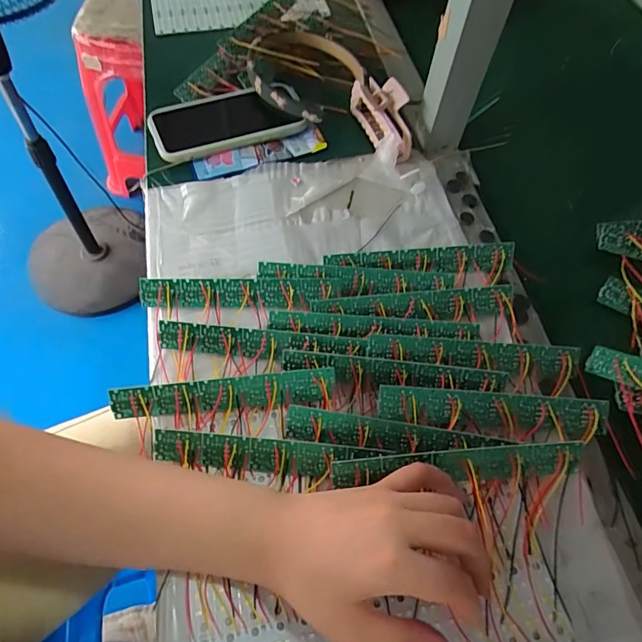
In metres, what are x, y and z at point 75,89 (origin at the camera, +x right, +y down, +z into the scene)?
(-0.608, -0.574, 1.122)

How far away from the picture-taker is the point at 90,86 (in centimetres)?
108.2

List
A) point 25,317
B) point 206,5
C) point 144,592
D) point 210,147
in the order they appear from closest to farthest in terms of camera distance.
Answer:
point 210,147 → point 206,5 → point 144,592 → point 25,317

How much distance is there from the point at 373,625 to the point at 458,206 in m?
0.378

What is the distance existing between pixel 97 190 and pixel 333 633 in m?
1.303

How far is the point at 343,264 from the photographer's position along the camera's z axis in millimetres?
410

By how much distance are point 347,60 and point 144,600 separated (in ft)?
2.741

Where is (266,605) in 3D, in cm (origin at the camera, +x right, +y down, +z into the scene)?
(-3.6, 18.7, 29.7)

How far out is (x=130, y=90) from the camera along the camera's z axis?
1.099m

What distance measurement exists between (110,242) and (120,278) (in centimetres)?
14.1

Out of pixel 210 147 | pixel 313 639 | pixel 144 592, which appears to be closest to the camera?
pixel 313 639

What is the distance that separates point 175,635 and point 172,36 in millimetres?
653

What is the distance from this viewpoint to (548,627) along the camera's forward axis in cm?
29.1

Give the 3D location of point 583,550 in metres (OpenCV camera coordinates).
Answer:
(0.182, 0.159, 0.315)

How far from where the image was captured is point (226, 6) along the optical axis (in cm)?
62.6

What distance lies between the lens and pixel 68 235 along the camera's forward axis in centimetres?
117.7

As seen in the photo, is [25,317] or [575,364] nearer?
[575,364]

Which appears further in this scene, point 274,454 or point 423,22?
point 423,22

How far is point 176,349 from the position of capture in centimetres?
37.8

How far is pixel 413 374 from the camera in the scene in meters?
0.354

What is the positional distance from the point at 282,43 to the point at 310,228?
262 mm

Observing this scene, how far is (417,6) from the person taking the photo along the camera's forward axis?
67.7cm

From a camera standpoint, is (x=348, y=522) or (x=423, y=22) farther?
(x=423, y=22)
